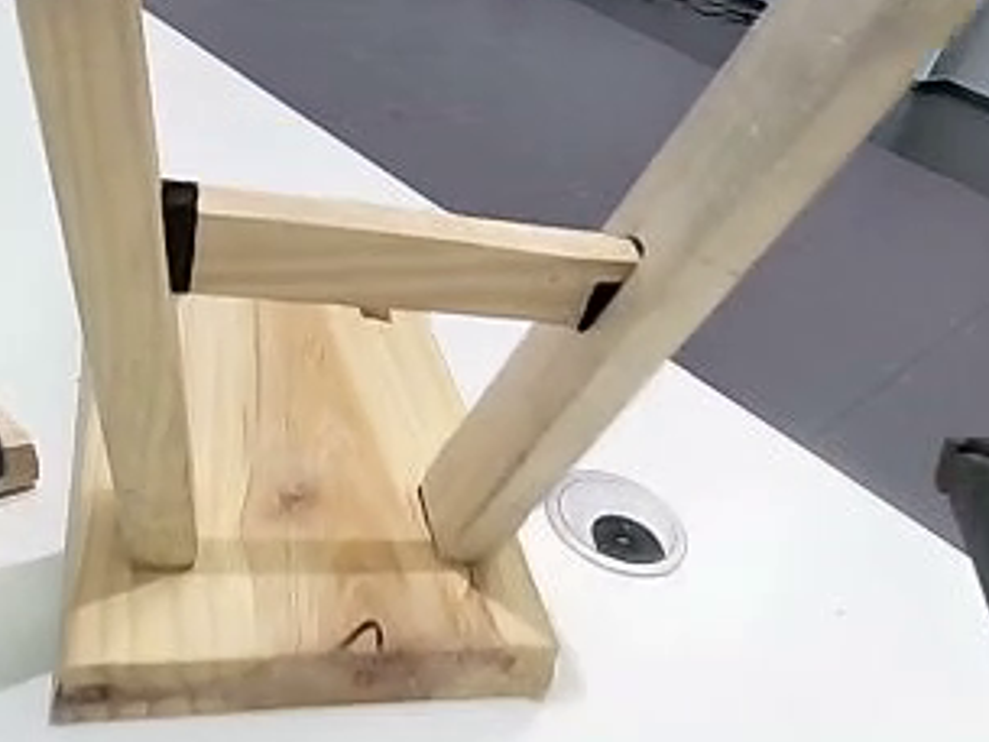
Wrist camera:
Question: how big is the crossbar lengthwise
a: 0.107 metres
b: 0.050 metres
c: 0.229 metres
Answer: a

Question: Do you know how wide the crossbar is?
a: 0.077 metres
b: 0.044 metres
c: 0.025 metres
Answer: c

Question: depth of the crossbar
a: 0.134 metres
b: 0.654 metres
c: 0.227 metres
d: 0.386 metres
Answer: c

